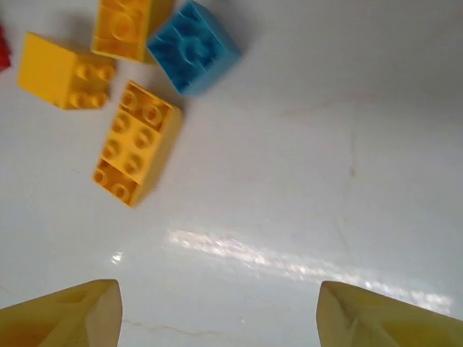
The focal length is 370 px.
- Scanning the gripper left-to-right across the camera view, does it line up with the yellow brick at (67, 76) after or before crossing where it is now?
- Before.
- Filling the blank in 'the yellow brick at (67, 76) is to the ___ of the blue brick at (192, 48)', which word makes it false, left or right?
- Right.
